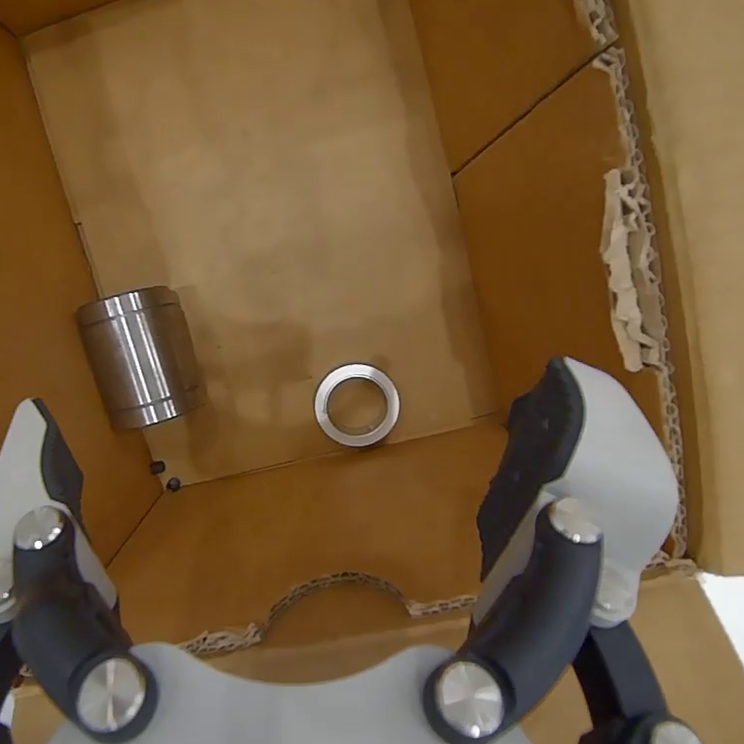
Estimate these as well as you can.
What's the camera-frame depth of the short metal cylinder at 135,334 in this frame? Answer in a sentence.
From the lens, the short metal cylinder at 135,334 is about 24.2 centimeters away.
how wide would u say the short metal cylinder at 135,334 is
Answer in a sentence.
Measured across, the short metal cylinder at 135,334 comes to 5.3 centimeters.
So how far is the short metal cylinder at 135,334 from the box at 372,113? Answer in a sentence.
The short metal cylinder at 135,334 and the box at 372,113 sit about 17.7 centimeters from each other.
